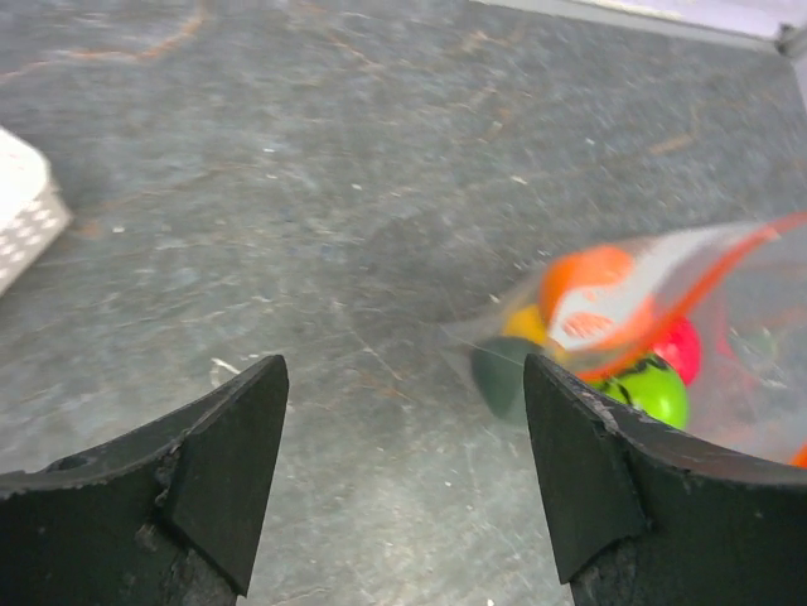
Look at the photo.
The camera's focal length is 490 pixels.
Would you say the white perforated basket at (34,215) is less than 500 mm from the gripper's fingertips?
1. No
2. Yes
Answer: 2
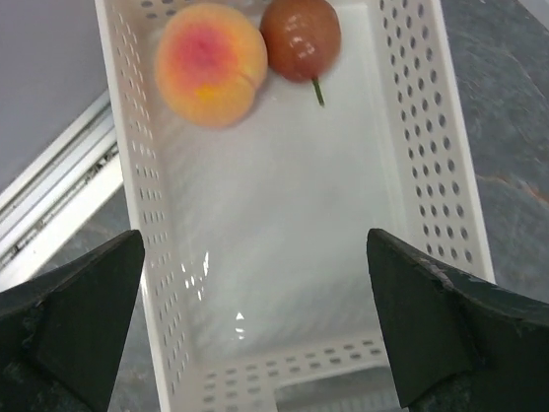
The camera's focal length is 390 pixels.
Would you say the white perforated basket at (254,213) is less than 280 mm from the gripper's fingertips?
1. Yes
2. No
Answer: 1
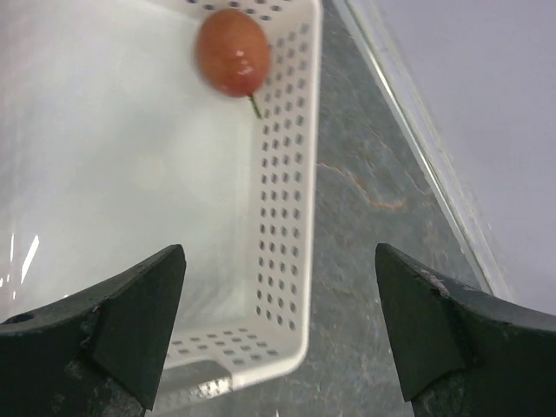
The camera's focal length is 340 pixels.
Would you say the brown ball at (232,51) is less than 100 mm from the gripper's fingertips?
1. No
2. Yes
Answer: 1
